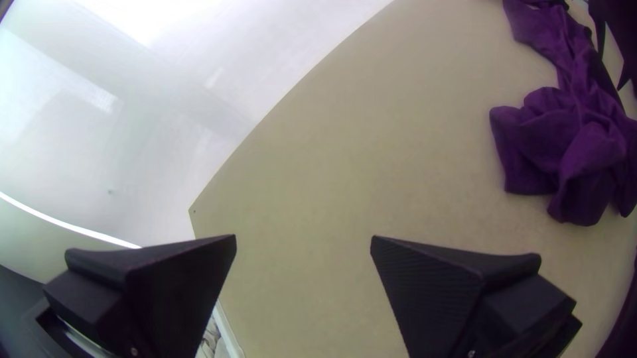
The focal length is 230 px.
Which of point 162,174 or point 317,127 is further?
point 162,174

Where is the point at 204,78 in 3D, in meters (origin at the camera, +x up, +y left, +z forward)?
(0.244, 0.227, 0.457)

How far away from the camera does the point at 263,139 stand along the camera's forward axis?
1.444 feet

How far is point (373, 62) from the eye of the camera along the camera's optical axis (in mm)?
354

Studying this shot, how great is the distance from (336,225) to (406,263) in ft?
0.733

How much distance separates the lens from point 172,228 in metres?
0.678

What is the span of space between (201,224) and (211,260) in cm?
43.0

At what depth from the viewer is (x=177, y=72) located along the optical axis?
1.346ft

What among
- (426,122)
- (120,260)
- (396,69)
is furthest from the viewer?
(396,69)

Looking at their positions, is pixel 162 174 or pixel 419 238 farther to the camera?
pixel 162 174

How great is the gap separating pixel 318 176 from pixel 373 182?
8.8 centimetres

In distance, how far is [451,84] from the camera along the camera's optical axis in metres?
0.262

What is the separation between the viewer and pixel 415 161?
10.41 inches

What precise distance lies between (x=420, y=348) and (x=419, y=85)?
34.1cm

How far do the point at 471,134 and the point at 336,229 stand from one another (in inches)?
8.69

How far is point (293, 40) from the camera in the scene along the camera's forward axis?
495 mm

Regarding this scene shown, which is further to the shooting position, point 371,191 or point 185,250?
point 371,191

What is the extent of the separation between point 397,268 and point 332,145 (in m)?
0.278

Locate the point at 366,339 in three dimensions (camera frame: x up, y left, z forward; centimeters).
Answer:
(-18.7, -7.7, 22.1)

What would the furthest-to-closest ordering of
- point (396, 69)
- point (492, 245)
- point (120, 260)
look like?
point (396, 69), point (492, 245), point (120, 260)

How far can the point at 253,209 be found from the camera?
1.277ft

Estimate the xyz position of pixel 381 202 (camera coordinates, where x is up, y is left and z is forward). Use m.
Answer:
(-0.024, -0.098, 0.274)

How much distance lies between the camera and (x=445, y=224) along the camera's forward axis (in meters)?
0.221
